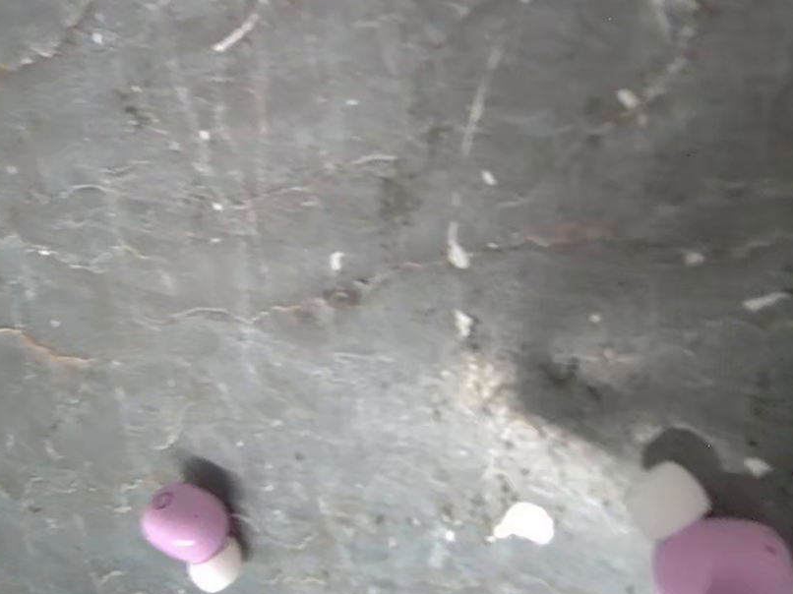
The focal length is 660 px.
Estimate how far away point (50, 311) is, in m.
0.183
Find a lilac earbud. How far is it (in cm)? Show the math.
Location: (185, 519)
Opposite edges: (151, 502), (224, 543)
Apparent span = √((224 − 151)² + (543 − 502)²) = 84 px
Real span ≈ 2.0 cm
Distance = focal length × real span ÷ apparent span = 660 × 2.0 ÷ 84 = 15.7 cm
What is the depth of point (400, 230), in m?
0.127
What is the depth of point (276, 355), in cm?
14.9
